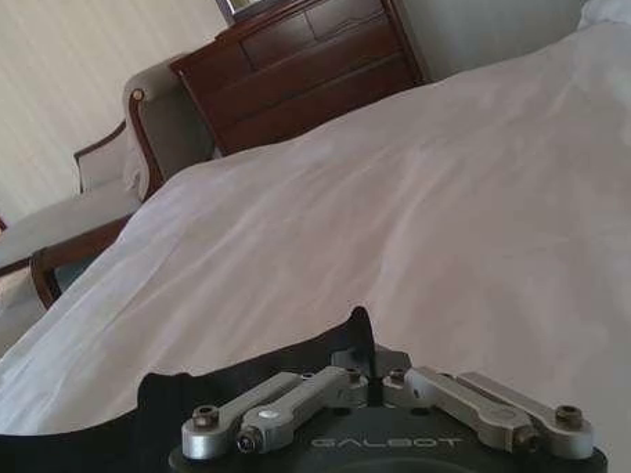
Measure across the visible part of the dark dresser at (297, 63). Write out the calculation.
Actual size ≈ 112.8 cm
Endpoints: (197, 106), (401, 19)
Size in pixels = √((401 - 197)² + (106 - 19)²) = 222 px
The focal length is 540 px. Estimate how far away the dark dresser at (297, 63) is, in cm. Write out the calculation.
Distance from the camera = focal length · actual size / size in pixels = 540 · 112.8 / 222 = 274.4 cm
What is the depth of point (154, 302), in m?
0.708
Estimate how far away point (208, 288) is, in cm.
67.8
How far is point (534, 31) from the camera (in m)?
2.850
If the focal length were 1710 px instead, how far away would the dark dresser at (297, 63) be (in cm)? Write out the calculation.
Distance from the camera = focal length · actual size / size in pixels = 1710 · 112.8 / 222 = 868.9 cm
